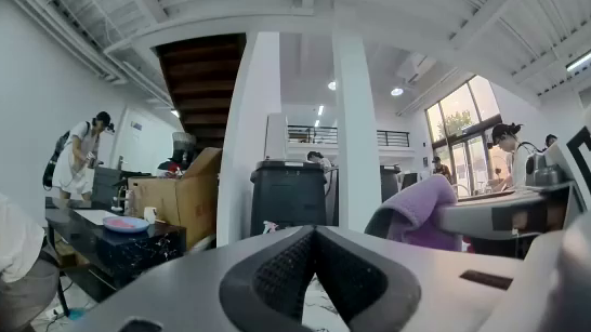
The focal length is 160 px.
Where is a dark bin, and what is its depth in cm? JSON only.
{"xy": [289, 188], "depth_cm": 113.3}
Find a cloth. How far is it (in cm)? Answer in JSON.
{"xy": [403, 218], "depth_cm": 14.5}
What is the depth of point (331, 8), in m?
1.389
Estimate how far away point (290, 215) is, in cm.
108.5
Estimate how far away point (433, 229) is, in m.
0.131
